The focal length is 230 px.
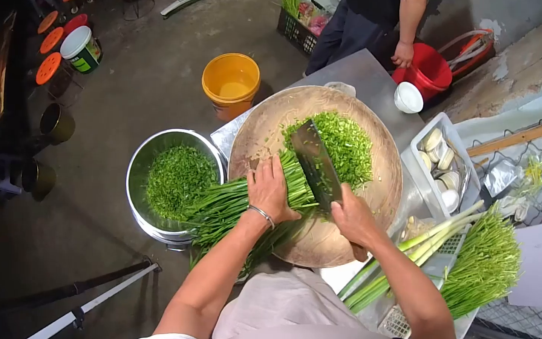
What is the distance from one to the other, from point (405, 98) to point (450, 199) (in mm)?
382

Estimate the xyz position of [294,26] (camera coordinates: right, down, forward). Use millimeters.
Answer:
(154, -1019, 1424)

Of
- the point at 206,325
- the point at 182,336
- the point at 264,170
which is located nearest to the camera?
the point at 182,336

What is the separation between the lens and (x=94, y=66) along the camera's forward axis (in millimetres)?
1262

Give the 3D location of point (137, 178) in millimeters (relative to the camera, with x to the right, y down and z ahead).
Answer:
(-554, 32, 853)

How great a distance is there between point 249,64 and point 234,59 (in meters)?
0.084

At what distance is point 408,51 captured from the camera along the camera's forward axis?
0.780 metres

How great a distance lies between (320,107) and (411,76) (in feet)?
2.485

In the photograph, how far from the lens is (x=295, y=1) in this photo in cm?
132.2

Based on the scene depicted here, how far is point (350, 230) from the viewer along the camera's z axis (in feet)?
1.312

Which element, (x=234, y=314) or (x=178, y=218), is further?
(x=178, y=218)

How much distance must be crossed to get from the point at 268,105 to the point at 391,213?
439 mm

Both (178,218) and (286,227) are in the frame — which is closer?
(286,227)

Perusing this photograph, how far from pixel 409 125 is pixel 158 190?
3.307 ft

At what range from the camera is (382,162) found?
59.3cm

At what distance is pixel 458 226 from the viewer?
57.0 centimetres

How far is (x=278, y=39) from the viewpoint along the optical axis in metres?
1.622

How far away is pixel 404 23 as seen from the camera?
66.1 cm

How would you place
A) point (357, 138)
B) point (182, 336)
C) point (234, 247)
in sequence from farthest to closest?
point (357, 138), point (234, 247), point (182, 336)

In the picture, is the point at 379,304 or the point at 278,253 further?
the point at 379,304

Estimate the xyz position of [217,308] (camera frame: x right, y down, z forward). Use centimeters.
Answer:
(-8.8, 22.0, 32.0)

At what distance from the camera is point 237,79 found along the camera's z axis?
1241 mm

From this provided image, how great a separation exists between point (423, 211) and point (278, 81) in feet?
4.111
